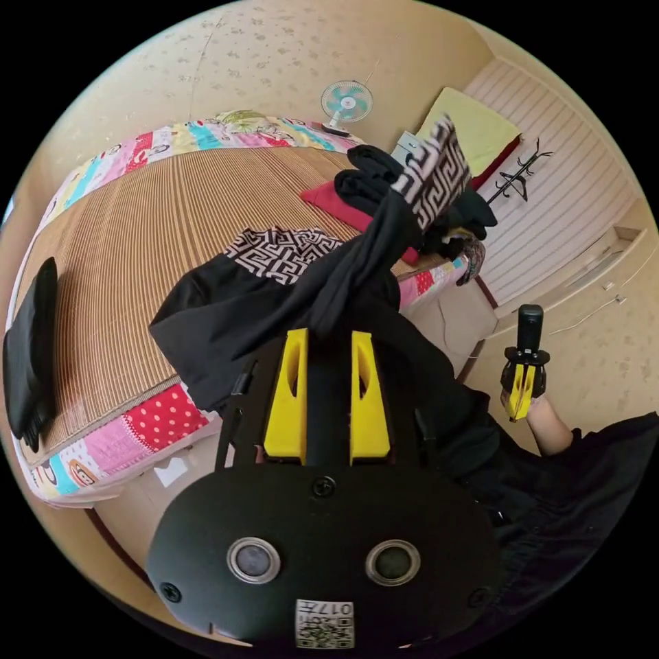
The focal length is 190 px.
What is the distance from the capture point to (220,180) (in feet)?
1.508

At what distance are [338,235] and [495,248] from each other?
9.959 feet

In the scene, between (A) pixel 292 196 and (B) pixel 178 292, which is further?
(A) pixel 292 196

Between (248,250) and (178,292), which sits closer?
(178,292)

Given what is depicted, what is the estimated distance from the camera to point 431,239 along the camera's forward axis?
530 mm

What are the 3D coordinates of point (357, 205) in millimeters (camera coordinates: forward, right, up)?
(518, 74, 408)

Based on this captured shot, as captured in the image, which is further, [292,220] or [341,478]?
[292,220]

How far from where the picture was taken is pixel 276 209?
483mm

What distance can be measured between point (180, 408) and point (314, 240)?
468 mm

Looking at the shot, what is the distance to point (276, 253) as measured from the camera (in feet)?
1.248

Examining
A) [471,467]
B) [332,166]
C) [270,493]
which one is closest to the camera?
[270,493]

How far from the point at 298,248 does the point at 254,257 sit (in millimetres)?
101

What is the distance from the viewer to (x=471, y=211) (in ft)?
1.747

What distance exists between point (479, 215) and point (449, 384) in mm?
723

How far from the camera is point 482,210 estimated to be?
0.557 metres

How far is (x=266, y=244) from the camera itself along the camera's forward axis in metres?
0.385

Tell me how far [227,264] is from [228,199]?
308mm

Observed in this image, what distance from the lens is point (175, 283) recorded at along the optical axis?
11.60 inches

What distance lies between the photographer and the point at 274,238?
0.402 meters

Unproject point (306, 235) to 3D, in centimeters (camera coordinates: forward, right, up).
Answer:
(46.3, -7.0, 26.5)

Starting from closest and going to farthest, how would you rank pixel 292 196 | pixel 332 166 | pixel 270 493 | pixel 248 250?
pixel 270 493, pixel 248 250, pixel 292 196, pixel 332 166

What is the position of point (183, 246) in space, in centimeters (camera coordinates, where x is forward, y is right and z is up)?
(32.9, -33.8, 20.3)

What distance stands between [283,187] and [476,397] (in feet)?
2.749
